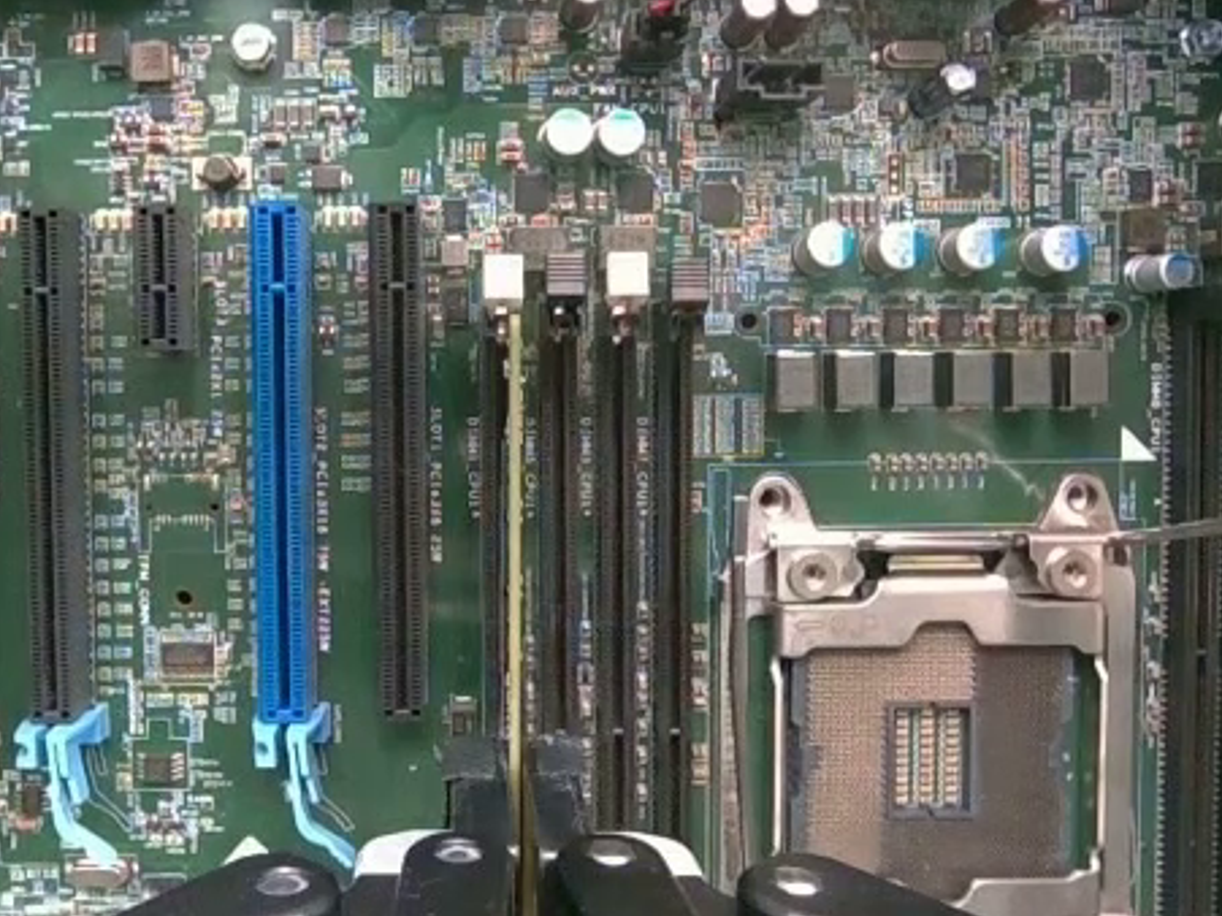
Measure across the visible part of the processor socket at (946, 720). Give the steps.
Physical size ≈ 6.8 cm
Endpoints: (774, 722), (1137, 719)
Size in pixels = √((1137 - 774)² + (722 - 719)²) = 363 px
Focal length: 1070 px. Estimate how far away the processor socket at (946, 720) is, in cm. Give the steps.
Depth = focal length × physical size / size in pixels = 1070 × 6.8 / 363 = 20.0 cm
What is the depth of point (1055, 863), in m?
0.193
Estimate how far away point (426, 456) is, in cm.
19.3
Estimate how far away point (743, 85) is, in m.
0.179
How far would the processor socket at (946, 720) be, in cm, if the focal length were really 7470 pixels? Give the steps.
Depth = focal length × physical size / size in pixels = 7470 × 6.8 / 363 = 139.9 cm
